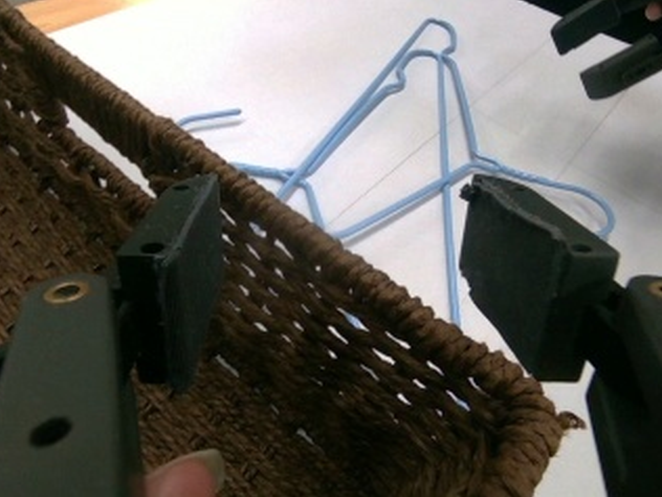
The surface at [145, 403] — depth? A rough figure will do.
About 0.20 m from the camera.
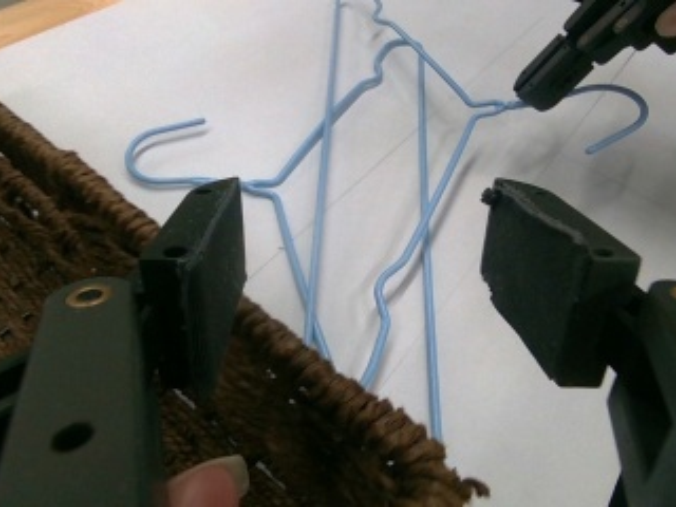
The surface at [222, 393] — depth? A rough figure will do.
About 0.16 m from the camera.
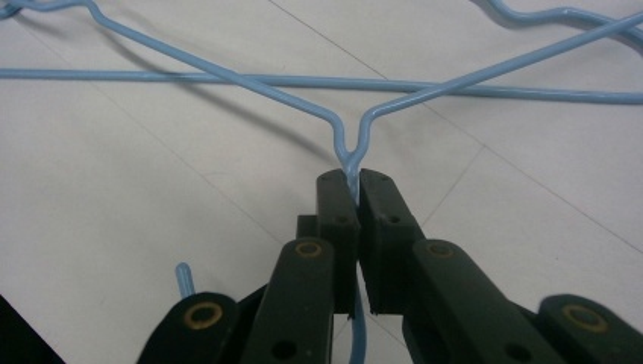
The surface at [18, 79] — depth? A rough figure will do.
About 0.18 m from the camera.
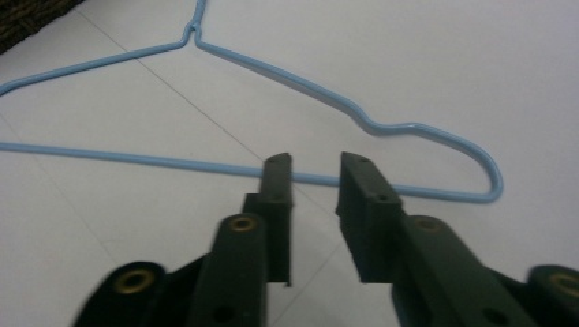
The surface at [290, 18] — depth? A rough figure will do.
About 0.22 m from the camera.
